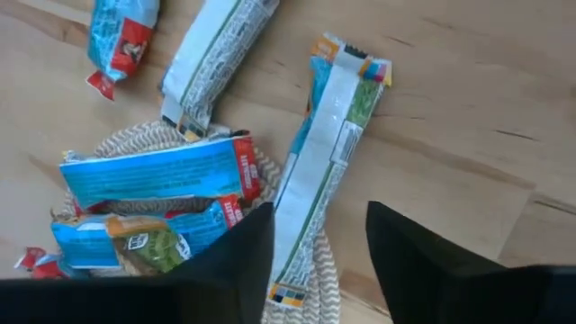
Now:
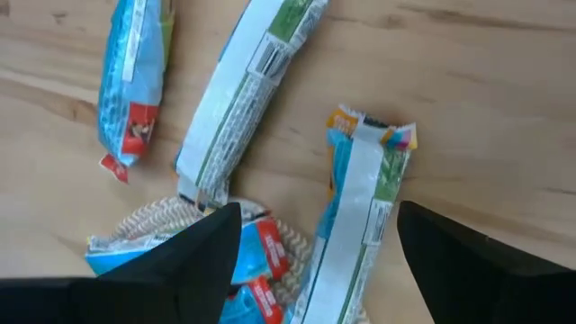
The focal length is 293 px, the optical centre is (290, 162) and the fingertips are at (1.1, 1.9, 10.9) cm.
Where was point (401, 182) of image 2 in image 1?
[373, 113]
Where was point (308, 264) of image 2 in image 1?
[278, 185]
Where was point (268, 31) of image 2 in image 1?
out of view
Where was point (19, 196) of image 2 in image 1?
out of view
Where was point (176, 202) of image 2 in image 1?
[158, 126]
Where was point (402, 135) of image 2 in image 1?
[378, 68]
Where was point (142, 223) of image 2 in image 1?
[122, 145]
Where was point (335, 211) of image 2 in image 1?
[308, 127]
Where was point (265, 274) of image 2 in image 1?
[237, 193]
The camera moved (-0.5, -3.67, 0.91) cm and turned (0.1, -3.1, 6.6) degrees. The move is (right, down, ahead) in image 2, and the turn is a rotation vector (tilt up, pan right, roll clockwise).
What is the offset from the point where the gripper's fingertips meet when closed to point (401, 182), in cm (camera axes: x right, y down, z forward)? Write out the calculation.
Same point in image 1: (373, 113)
Lens distortion: small
Corrected for the turn = (373, 113) rotated by (-0.1, 3.1, -6.6) degrees = (384, 102)
Parallax in y = 102 − 182 = -80 px
Pixels from centre = 102 − 162 = -60 px
Depth = (focal length × move down − pixels from centre × move ahead) / parallax = (293 × (-3.67) − (-60) × 0.91) / (-80) = (-1075.31 − (-54.6)) / (-80) = -1020.71 / (-80) = 12.8 cm
Right of the camera = (x − centre x) × depth / focal length = (401 − 290) × 12.8 / 293 = 4.8 cm
Down from the camera = (y − centre y) × depth / focal length = (182 − 162) × 12.8 / 293 = 0.9 cm
From the fingertips = (right, down, depth) − fingertips = (4.8, 0.9, 12.8) − (1.1, 1.9, 10.9) = (3.7, -1.0, 1.9) cm
Would the fingertips close on that exact spot? no
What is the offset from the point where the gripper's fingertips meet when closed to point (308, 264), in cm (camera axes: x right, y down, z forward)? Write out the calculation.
Same point in image 1: (278, 185)
Lens distortion: small
Corrected for the turn = (278, 185) rotated by (-0.1, 3.1, -6.6) degrees = (297, 186)
Parallax in y = 186 − 264 = -78 px
Pixels from centre = 186 − 162 = 24 px
Depth = (focal length × move down − pixels from centre × move ahead) / parallax = (293 × (-3.67) − 24 × 0.91) / (-78) = (-1075.31 − 21.84) / (-78) = -1097.15 / (-78) = 14.1 cm
Right of the camera = (x − centre x) × depth / focal length = (308 − 290) × 14.1 / 293 = 0.9 cm
Down from the camera = (y − centre y) × depth / focal length = (264 − 162) × 14.1 / 293 = 4.9 cm
From the fingertips = (right, down, depth) − fingertips = (0.9, 4.9, 14.1) − (1.1, 1.9, 10.9) = (-0.2, 3.0, 3.2) cm
Would the fingertips close on that exact spot? no
